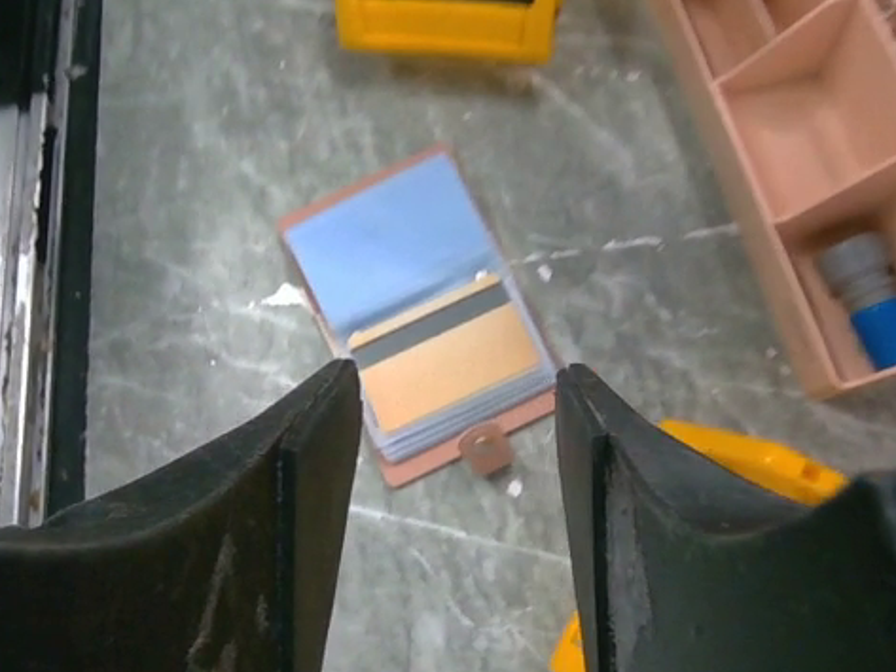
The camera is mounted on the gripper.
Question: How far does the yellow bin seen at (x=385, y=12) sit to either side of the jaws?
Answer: left by 53 mm

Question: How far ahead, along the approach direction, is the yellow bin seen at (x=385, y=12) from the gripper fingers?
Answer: 292 mm

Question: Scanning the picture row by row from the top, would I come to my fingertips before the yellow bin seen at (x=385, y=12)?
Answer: no

